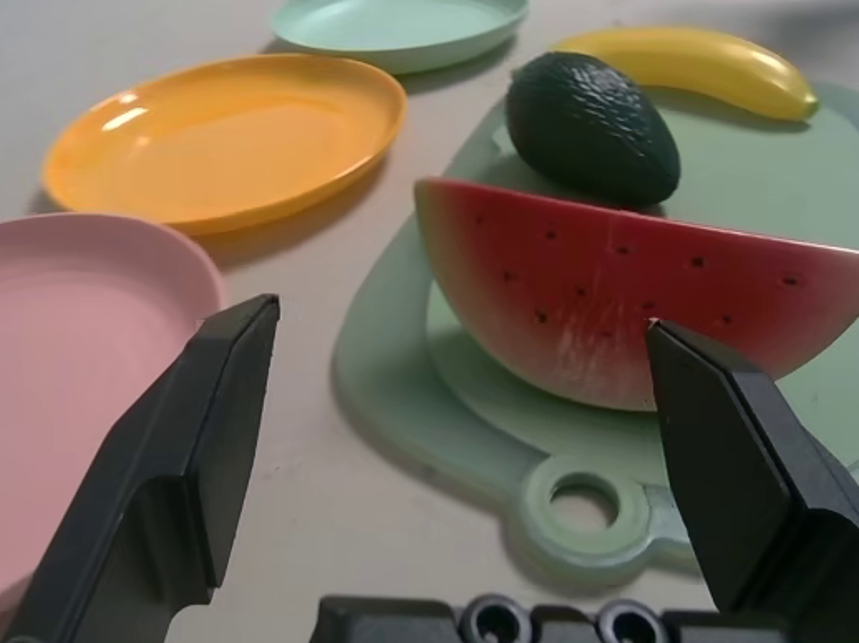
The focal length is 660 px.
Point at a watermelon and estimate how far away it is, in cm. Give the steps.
Location: (640, 285)
Edge pixels: (435, 276), (827, 346)
Apparent size = sqrt((827 - 435)^2 + (346 - 276)^2) = 398 px
Actual size: about 11.2 cm
Distance from the camera = focal length * actual size / apparent size = 660 * 11.2 / 398 = 18.6 cm
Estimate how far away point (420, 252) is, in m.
0.30
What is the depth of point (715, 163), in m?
0.33
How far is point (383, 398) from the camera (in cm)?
23.1
